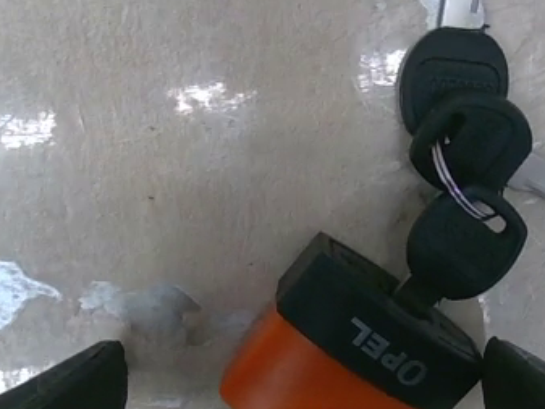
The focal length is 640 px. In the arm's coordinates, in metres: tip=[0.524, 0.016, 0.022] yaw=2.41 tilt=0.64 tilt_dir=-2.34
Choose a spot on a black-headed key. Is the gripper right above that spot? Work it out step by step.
Black-headed key: at (466, 244)
Where the gripper would land: (302, 354)
Gap right in the image ≈ 0.033 m
Gap up in the image ≈ 0.029 m
Image right, in the arm's axes = (cos(yaw), sin(yaw)) = (cos(2.41), sin(2.41)) = (-0.744, 0.668)
Image up, in the arm's axes = (-sin(yaw), cos(yaw)) = (-0.668, -0.744)
Move = gap right · image right + gap up · image up = 0.033 · (-0.744, 0.668) + 0.029 · (-0.668, -0.744) = (-0.044, 0.000) m
New position = tip + move = (0.524, 0.016) + (-0.044, 0.000) = (0.480, 0.016) m
Length of the move = √((-0.044)² + 0.000²) = 0.044 m
Lined up (within 0.02 m)? 0.044 ≥ 0.02, so no
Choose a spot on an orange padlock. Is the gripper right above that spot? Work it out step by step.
Orange padlock: at (345, 390)
Where the gripper would land: (302, 354)
Gap right in the image ≈ 0.008 m
Gap up in the image ≈ 0.000 m
Image right, in the arm's axes = (cos(yaw), sin(yaw)) = (cos(2.41), sin(2.41)) = (-0.744, 0.668)
Image up, in the arm's axes = (-sin(yaw), cos(yaw)) = (-0.668, -0.744)
Move = gap right · image right + gap up · image up = 0.008 · (-0.744, 0.668) + 0.000 · (-0.668, -0.744) = (-0.006, 0.005) m
New position = tip + move = (0.524, 0.016) + (-0.006, 0.005) = (0.518, 0.021) m
Length of the move = √((-0.006)² + 0.005²) = 0.008 m
Lined up (within 0.02 m)? 0.008 < 0.02, so yes
